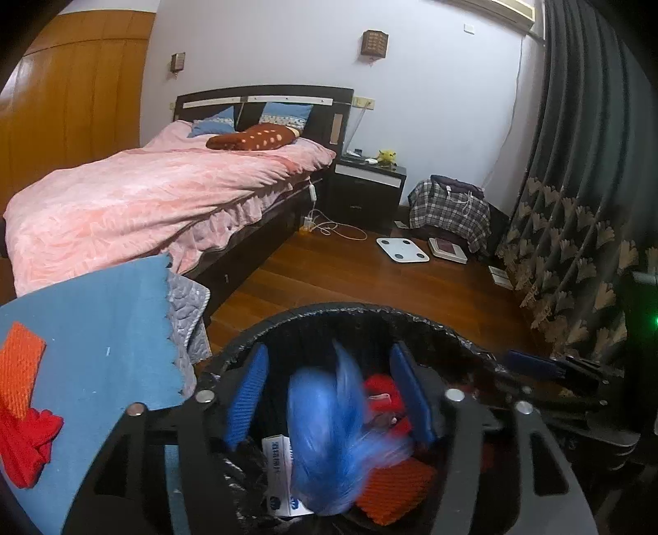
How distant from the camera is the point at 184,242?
0.690m

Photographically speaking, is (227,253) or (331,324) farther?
(227,253)

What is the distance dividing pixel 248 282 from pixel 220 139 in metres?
0.957

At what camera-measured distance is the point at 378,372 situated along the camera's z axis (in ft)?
1.111

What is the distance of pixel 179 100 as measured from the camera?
1.839m

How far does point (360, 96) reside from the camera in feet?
5.167

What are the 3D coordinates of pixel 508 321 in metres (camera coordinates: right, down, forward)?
(1.017, 0.233, 1.155)

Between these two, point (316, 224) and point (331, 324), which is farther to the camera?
point (316, 224)

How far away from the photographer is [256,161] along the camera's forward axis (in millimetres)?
1040

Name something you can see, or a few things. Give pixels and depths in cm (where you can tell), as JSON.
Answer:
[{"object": "white carton", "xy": [279, 473], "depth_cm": 21.7}, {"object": "red scrap", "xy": [28, 444]}, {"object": "blurred blue plastic bag", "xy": [329, 436]}, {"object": "black liner", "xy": [370, 310], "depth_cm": 32.5}]

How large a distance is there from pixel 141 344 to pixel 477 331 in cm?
126.7

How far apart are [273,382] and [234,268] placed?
0.811 m

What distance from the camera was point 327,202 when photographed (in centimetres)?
174.5

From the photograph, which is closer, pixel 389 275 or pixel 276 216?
pixel 276 216

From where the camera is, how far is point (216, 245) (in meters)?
0.831

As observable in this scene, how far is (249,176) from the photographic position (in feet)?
3.066

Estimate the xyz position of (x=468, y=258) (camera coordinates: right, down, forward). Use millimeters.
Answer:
(1049, -167, 1690)

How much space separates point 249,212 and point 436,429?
106.2cm
